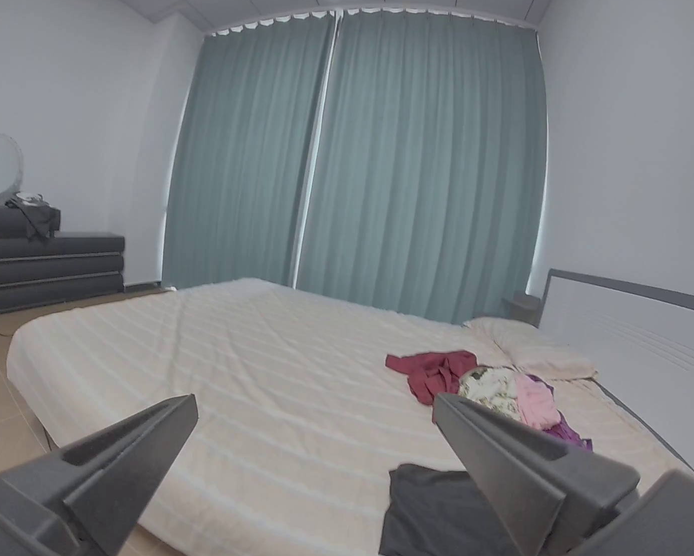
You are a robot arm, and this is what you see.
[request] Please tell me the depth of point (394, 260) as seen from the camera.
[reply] 191.8 cm or so.
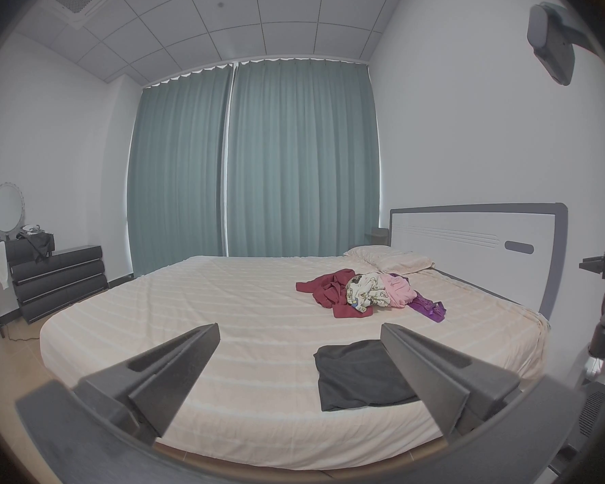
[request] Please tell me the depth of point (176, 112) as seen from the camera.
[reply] 164.4 cm or so.
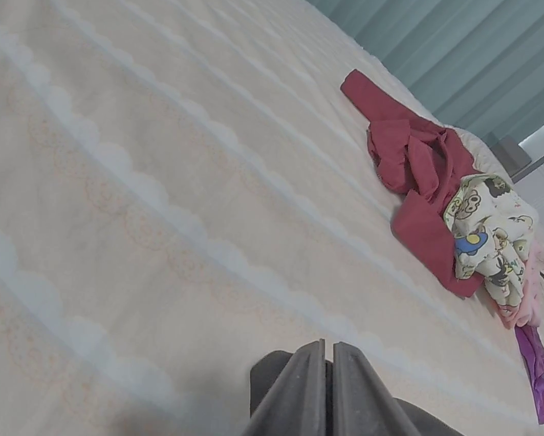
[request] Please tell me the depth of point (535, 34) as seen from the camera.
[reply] 74.9 cm or so.
